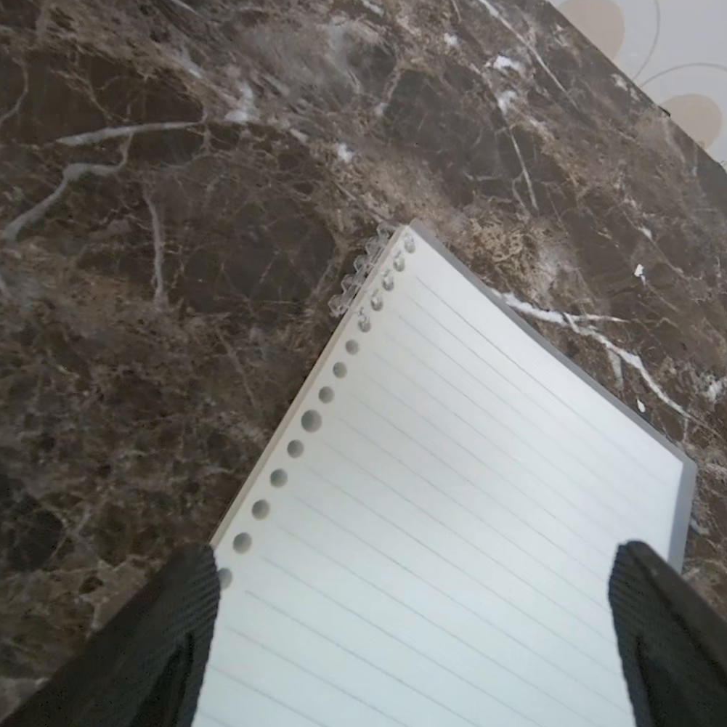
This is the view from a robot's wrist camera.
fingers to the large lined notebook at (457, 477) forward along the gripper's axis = 7.5 centimeters
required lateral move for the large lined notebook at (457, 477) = right
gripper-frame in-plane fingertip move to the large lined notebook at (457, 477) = right 1.8 centimeters, down 5.5 centimeters
